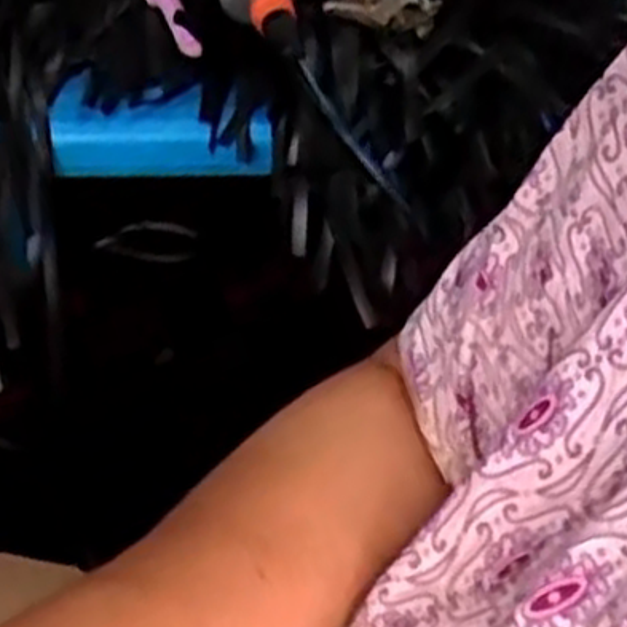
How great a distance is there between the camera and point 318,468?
33.1cm

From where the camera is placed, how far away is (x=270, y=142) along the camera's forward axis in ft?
2.458

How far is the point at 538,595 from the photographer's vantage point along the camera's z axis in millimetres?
234

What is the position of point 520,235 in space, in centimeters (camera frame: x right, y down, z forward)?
(5.4, -2.0, 31.4)

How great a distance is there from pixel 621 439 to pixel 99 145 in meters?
0.552

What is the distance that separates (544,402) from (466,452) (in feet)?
0.233

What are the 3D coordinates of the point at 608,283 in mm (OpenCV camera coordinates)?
(67, -7, 275)

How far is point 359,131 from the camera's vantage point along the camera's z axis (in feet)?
2.397

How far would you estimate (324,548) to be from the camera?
0.317m

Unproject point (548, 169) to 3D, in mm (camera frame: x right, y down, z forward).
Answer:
(59, -36, 307)

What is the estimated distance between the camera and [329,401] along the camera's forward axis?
1.217 ft

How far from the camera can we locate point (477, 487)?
0.276 metres

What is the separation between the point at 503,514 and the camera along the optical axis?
0.889ft

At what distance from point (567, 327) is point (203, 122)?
48.6cm

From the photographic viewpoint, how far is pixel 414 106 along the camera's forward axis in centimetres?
71.6
